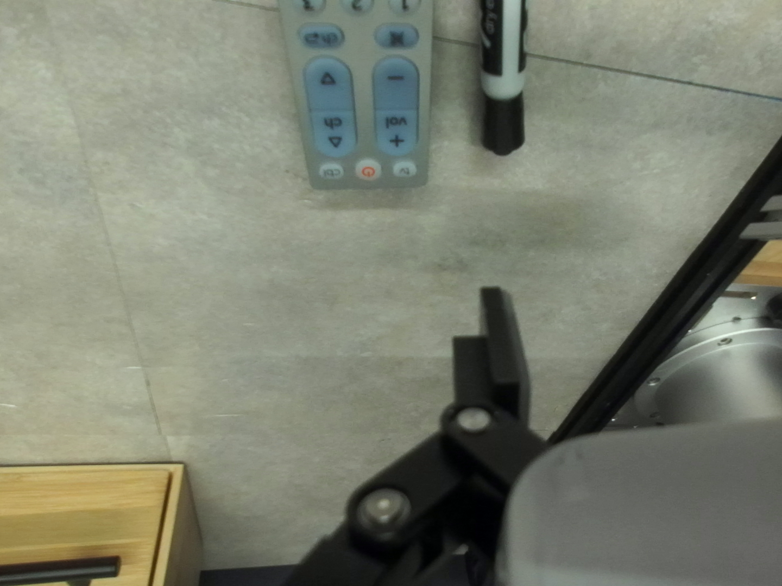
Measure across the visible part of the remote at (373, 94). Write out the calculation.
True size ≈ 4.6 cm
Edges: (295, 94), (429, 94)
Size in pixels = 429 − 295 = 134 px
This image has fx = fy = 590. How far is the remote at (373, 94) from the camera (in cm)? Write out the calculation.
Distance = focal length × true size ÷ size in pixels = 590 × 4.6 ÷ 134 = 20.3 cm
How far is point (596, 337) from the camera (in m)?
0.376
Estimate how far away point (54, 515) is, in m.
0.393
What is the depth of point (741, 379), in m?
0.377
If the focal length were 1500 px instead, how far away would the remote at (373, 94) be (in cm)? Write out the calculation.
Distance = focal length × true size ÷ size in pixels = 1500 × 4.6 ÷ 134 = 51.5 cm
